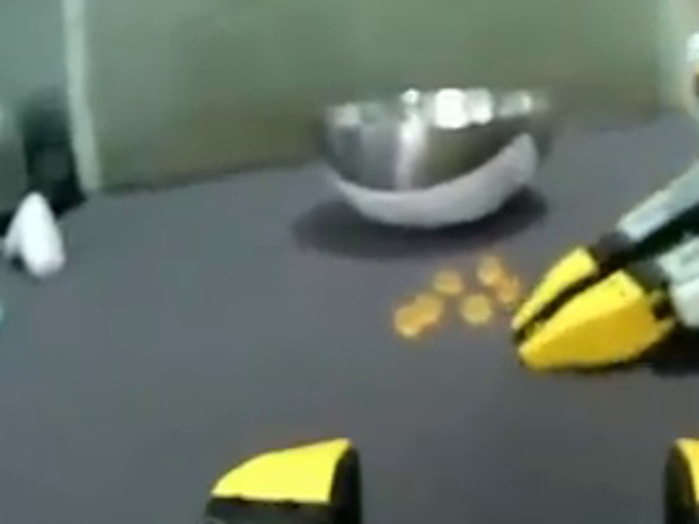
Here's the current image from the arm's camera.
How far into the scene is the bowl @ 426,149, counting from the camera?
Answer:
33.6 cm
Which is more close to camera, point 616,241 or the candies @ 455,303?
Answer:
Point 616,241
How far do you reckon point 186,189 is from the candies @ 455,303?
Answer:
44.0 cm
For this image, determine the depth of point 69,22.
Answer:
63.3 cm
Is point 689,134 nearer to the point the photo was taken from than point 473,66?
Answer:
Yep
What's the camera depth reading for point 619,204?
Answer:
40.3 cm
